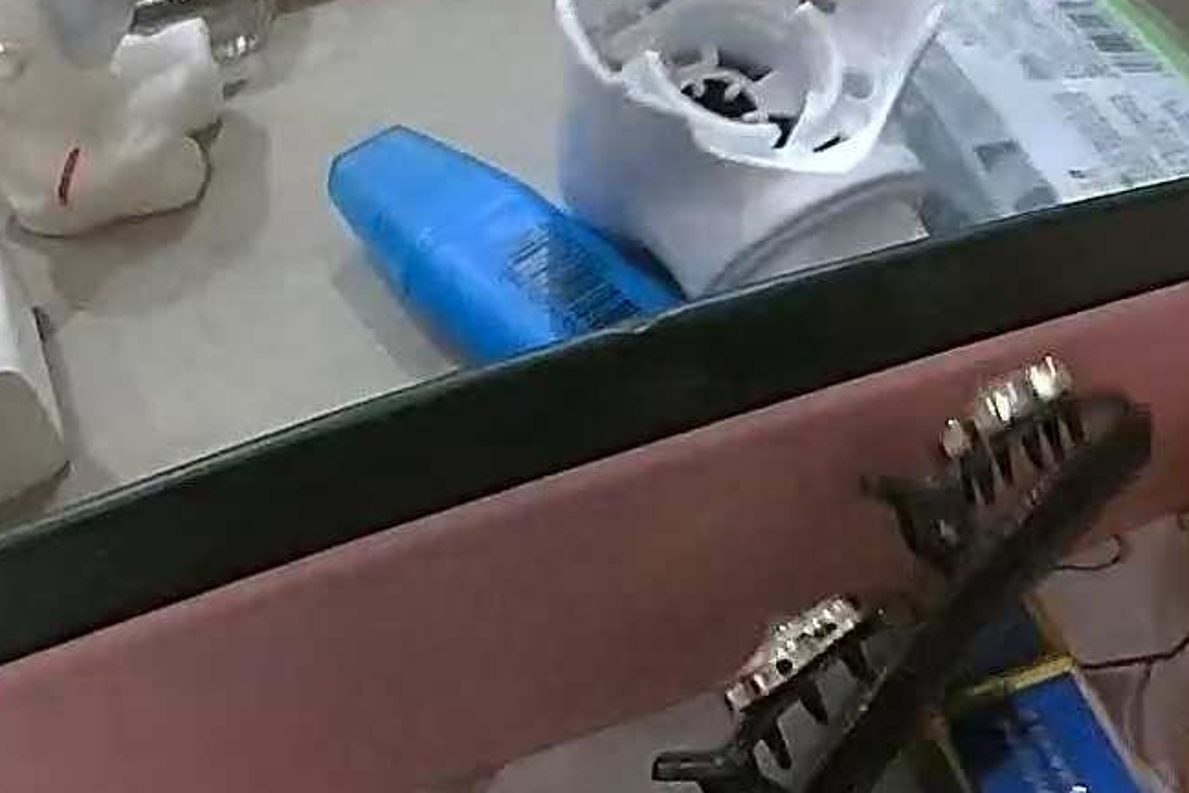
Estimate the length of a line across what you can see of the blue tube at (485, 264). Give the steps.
True span ≈ 2.6 cm
Edge pixels: (437, 343), (531, 190)
Span in pixels = √((531 - 437)² + (343 - 190)²) = 180 px
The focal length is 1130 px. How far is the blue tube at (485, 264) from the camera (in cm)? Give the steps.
Depth = focal length · true span / span in pixels = 1130 · 2.6 / 180 = 16.3 cm
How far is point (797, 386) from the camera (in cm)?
10.0
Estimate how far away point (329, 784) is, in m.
0.12
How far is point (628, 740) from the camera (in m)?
0.13
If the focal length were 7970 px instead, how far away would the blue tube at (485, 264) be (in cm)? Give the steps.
Depth = focal length · true span / span in pixels = 7970 · 2.6 / 180 = 115.1 cm
